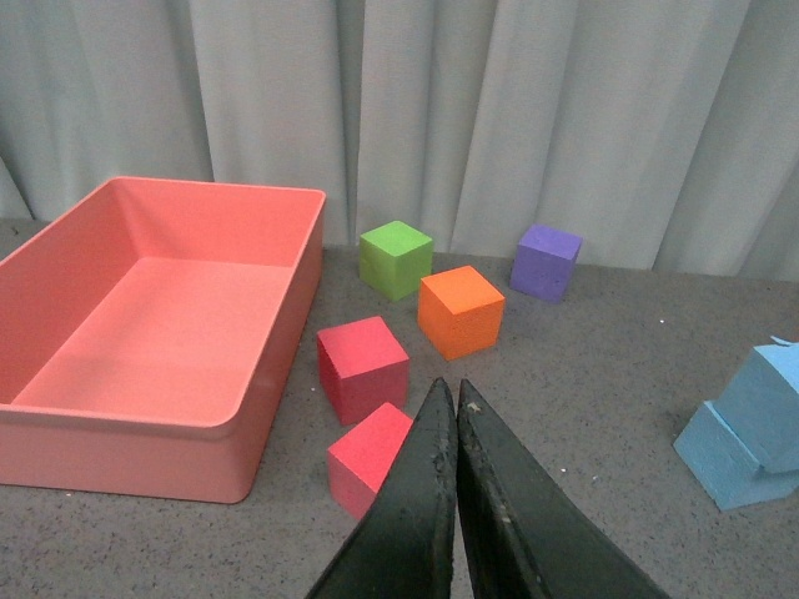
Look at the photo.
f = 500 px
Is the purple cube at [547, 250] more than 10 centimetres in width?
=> no
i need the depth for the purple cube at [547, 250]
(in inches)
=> roughly 21.7 inches
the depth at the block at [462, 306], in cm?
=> roughly 46.4 centimetres
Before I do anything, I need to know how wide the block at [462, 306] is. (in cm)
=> roughly 9.3 centimetres
